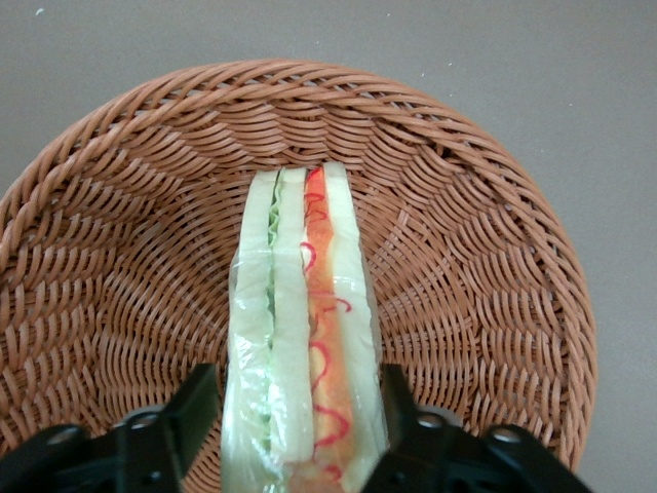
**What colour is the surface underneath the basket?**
The surface is grey.

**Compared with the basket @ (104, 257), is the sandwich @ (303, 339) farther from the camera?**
No.

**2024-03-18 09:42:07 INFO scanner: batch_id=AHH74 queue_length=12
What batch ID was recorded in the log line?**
The batch ID recorded was AHH74.

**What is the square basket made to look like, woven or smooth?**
Woven, but it's round, not square.

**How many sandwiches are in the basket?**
Just one.

